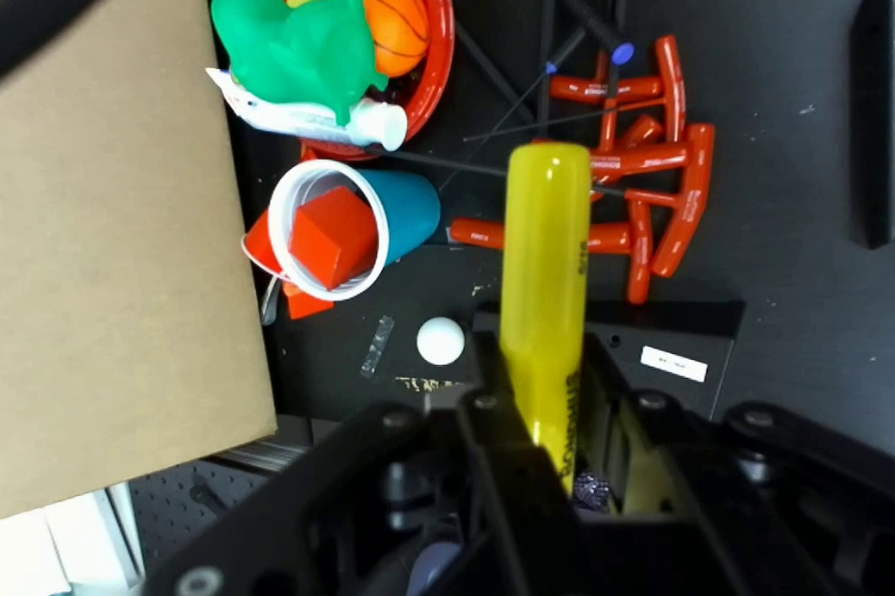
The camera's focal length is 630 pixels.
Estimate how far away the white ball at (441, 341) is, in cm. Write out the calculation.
Actual span ≈ 4.0 cm
Endpoints: (441, 317), (441, 365)
Apparent span = 365 - 317 = 48 px
Distance = focal length × actual span / apparent span = 630 × 4.0 / 48 = 52.5 cm
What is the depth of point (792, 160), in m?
0.401
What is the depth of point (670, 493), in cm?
9.7
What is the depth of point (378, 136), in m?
0.444
